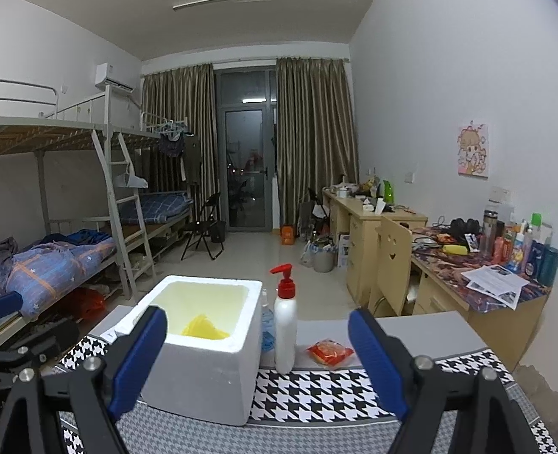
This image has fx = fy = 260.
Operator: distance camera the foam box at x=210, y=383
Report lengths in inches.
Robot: 10.3 in
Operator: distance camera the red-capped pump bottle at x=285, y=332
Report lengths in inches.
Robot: 15.1 in
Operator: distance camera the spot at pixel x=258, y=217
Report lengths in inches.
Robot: 162.0 in
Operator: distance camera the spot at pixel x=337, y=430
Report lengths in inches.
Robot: 11.0 in
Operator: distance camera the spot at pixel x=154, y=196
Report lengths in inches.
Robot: 136.0 in
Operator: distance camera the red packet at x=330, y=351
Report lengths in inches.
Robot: 16.9 in
